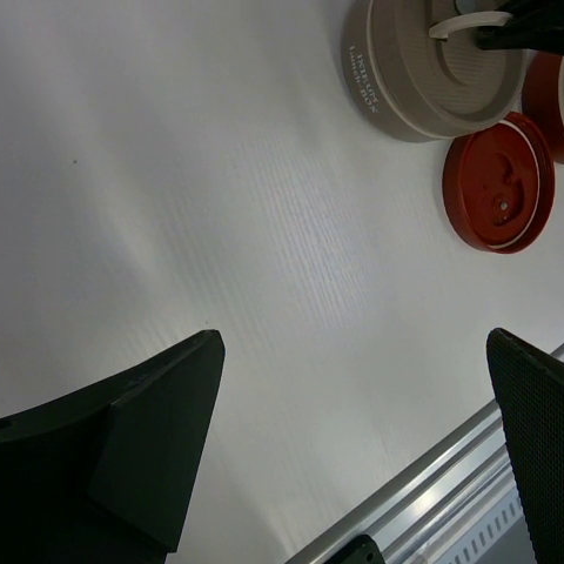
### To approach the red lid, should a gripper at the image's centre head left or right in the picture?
Right

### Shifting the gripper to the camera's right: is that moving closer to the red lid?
Yes

